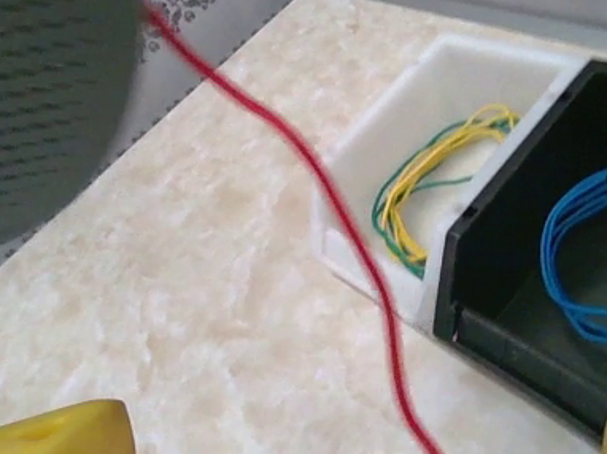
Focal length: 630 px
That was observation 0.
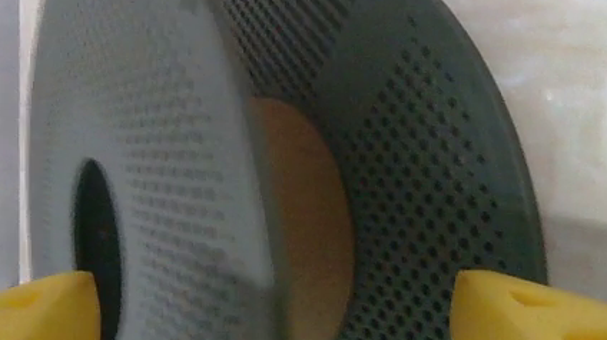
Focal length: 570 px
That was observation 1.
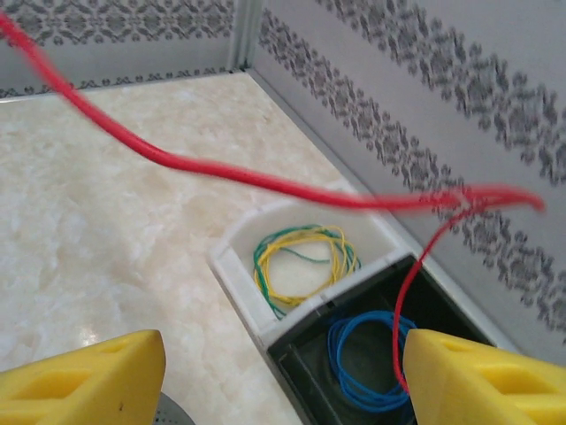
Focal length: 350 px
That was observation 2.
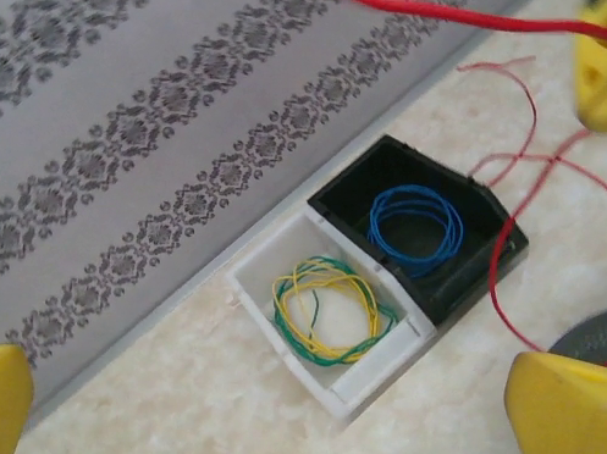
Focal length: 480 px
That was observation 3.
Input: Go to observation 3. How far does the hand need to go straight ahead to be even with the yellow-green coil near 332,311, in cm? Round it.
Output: ~34 centimeters
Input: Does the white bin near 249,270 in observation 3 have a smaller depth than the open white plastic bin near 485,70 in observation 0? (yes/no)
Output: no
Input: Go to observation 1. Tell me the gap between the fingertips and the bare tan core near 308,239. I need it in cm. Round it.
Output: ~7 centimeters
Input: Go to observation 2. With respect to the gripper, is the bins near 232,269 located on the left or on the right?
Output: left
